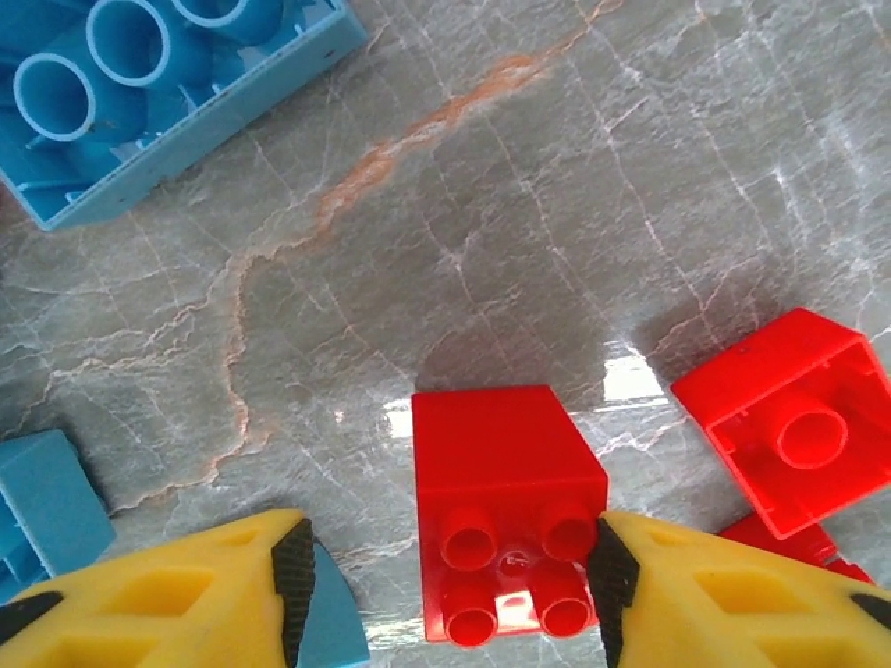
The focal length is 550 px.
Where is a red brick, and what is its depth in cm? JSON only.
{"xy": [508, 508], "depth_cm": 8.6}
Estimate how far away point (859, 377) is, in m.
0.10
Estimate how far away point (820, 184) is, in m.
0.11
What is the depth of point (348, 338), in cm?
12.2
